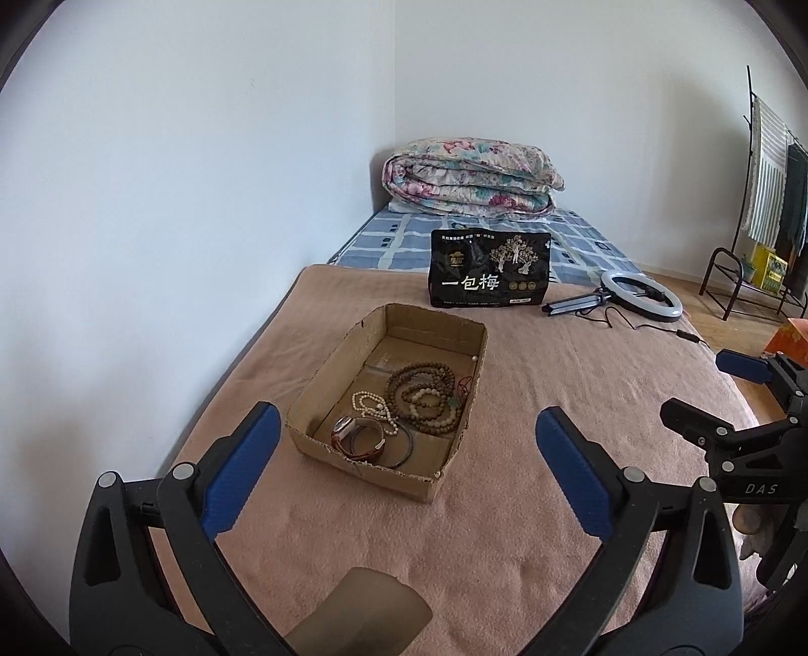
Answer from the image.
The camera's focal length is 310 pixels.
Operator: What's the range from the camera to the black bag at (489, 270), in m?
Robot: 0.566
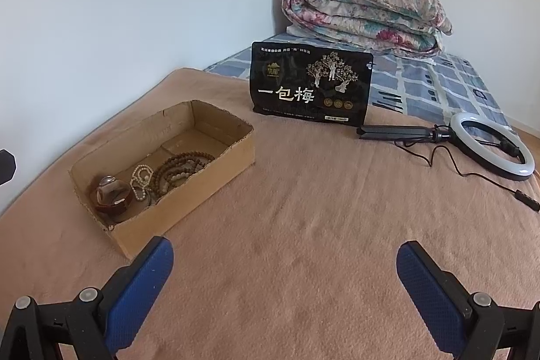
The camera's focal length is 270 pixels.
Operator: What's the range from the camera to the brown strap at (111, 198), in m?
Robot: 0.329
